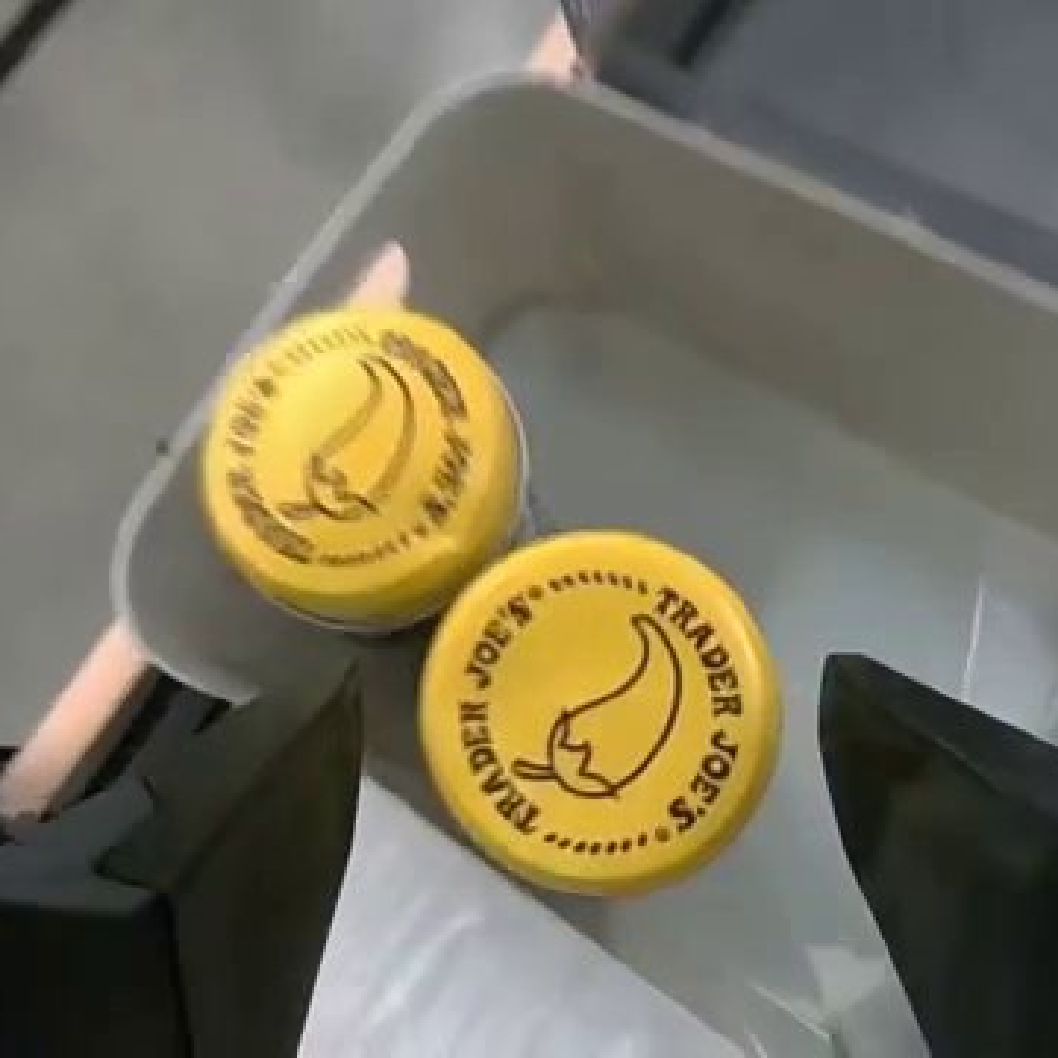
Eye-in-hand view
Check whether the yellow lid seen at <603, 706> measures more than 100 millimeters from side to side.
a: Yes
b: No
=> b
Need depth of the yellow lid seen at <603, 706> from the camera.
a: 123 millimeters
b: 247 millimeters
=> a
